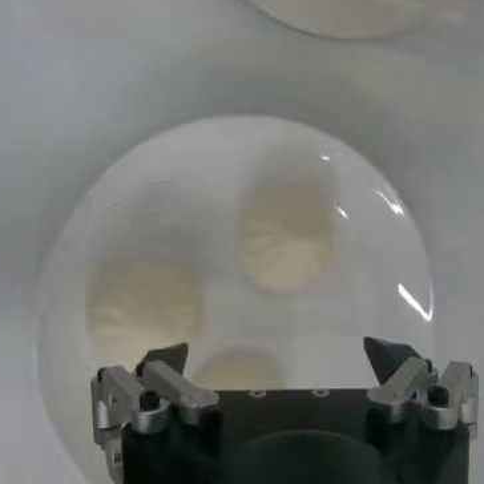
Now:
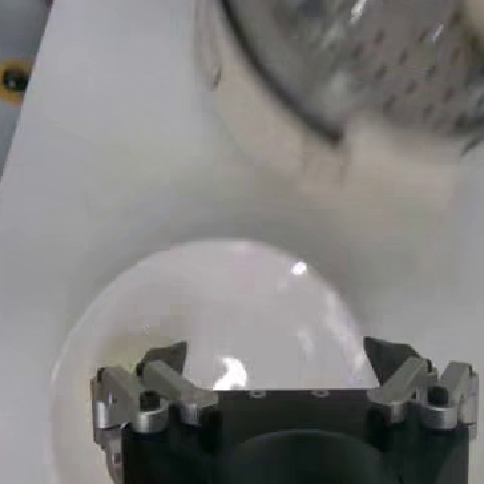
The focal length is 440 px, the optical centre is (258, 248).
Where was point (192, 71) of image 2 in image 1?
out of view
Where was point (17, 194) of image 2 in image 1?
out of view
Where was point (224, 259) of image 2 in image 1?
[236, 146]
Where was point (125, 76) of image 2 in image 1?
out of view
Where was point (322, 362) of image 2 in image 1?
[371, 267]
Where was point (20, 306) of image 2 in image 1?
out of view
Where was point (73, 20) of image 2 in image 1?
out of view
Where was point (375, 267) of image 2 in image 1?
[419, 146]
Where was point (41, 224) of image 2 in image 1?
out of view
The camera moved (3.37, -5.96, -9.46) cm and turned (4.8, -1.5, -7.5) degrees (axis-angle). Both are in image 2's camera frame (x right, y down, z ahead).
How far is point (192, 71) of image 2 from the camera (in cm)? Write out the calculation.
In image 1: out of view, so can't triangulate
Depth by eye: about 44.0 cm
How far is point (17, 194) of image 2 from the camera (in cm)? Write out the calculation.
In image 1: out of view, so can't triangulate
Depth by eye: about 39.5 cm
